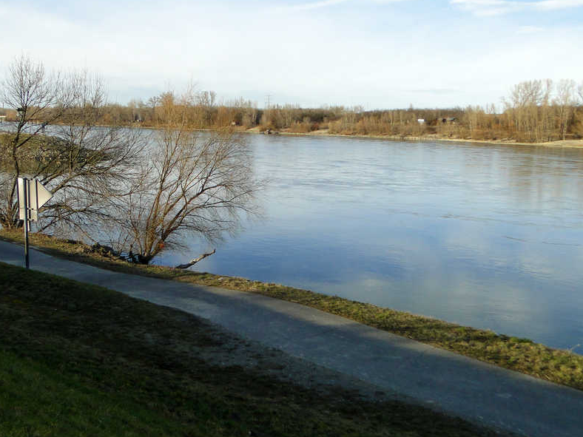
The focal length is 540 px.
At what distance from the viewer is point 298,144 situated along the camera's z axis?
255 feet

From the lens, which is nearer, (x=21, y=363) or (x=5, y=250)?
(x=21, y=363)

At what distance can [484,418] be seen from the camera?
6649mm

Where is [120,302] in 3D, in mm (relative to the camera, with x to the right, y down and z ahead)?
(-3168, 1559, 9936)

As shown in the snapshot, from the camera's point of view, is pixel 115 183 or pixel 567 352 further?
pixel 115 183

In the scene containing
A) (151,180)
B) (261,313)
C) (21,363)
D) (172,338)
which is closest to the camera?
(21,363)

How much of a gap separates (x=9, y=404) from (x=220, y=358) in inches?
146

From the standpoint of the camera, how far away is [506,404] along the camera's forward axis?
705 centimetres

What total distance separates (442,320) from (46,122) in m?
17.6

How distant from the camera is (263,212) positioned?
25603mm

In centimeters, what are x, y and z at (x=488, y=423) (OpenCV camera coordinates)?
(238, 247, 652)

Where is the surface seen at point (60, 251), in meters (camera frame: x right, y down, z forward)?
(-6.67, 0.94, 15.47)

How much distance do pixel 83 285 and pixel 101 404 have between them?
19.0ft

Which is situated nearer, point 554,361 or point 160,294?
point 554,361

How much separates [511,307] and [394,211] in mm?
13440

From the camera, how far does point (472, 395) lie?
7.27 metres

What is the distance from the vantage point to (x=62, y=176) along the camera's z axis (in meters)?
23.1

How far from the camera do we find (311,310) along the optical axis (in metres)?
10.6

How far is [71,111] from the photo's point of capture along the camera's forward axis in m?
21.9

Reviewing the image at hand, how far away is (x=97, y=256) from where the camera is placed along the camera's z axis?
51.2 feet

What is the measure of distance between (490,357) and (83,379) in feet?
20.1

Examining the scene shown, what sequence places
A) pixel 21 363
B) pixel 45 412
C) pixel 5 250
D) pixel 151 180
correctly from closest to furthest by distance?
1. pixel 45 412
2. pixel 21 363
3. pixel 5 250
4. pixel 151 180

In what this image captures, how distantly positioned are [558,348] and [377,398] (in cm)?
587
